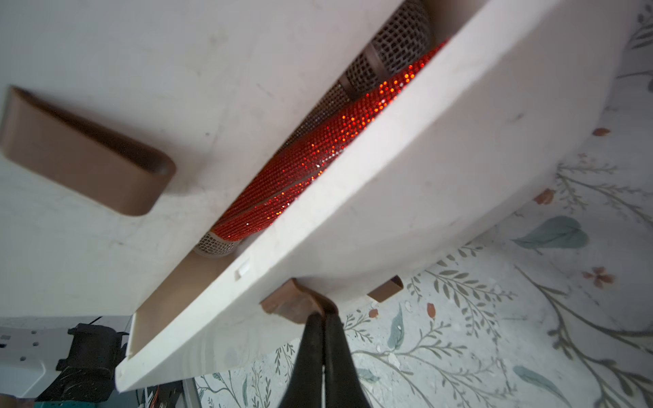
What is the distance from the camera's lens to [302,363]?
6.8 centimetres

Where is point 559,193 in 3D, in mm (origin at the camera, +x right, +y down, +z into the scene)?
(152, -4, 146)

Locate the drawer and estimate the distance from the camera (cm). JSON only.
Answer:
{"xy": [388, 177], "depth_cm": 5.5}

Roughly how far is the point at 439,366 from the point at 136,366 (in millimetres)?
183

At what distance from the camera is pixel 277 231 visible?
0.229 ft

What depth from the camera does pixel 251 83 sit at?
6.8 centimetres

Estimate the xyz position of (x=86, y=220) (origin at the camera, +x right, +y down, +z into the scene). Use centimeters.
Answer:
(-8.9, 0.7, 8.5)

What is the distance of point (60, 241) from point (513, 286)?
0.770 ft

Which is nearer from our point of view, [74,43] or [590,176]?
[74,43]

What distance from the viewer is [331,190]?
0.197 ft

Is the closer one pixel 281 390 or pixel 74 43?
pixel 74 43

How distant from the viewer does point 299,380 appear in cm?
6.2

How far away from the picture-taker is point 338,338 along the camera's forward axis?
0.255 feet

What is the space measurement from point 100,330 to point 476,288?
51.1 centimetres

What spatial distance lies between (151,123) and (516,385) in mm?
214

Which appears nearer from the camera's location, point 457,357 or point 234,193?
point 234,193

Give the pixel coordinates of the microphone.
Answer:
[311, 152]

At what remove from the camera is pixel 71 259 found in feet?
0.319

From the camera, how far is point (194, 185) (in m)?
0.088
